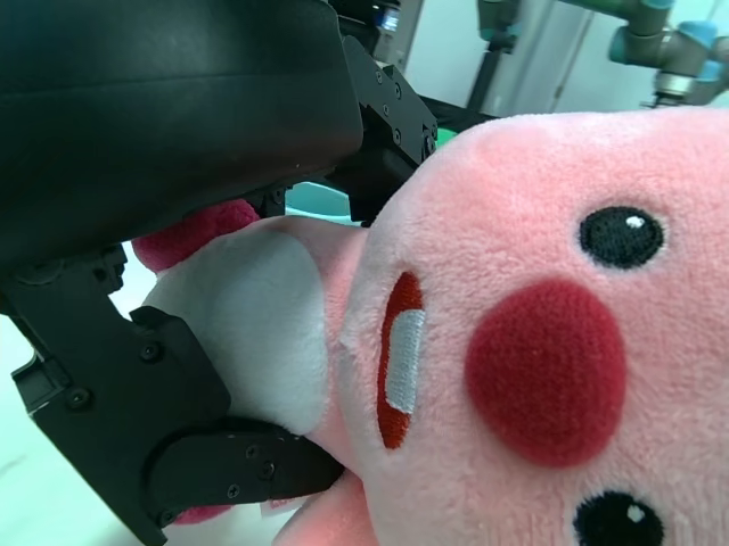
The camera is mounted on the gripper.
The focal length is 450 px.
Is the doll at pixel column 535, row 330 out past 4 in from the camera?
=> Nope
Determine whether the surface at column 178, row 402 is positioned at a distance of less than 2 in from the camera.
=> Nope
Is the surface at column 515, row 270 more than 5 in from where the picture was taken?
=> Nope
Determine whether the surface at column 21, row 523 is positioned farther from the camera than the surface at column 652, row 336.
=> Yep
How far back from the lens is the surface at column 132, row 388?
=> 3.0 in
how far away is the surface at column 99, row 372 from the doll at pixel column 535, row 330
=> 2.7 in
